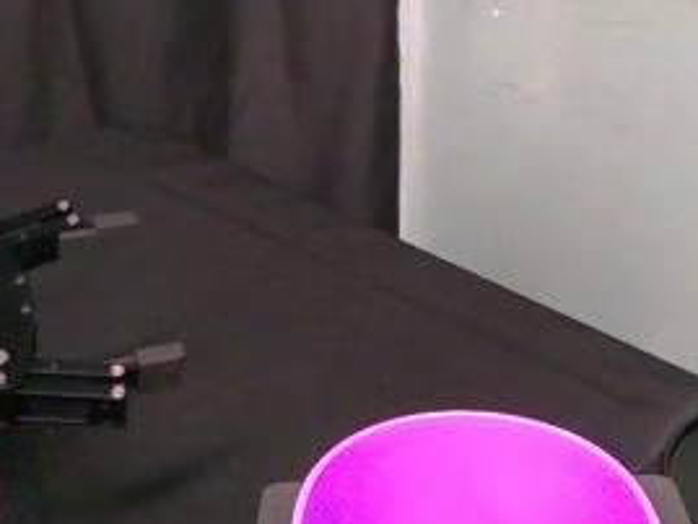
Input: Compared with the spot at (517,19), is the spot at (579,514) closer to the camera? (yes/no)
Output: yes
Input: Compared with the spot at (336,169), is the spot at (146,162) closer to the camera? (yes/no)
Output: yes
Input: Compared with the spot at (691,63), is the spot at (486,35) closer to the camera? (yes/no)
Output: no
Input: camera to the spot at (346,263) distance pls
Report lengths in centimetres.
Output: 67.1
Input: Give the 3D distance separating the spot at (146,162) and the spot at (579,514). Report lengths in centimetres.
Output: 71.4
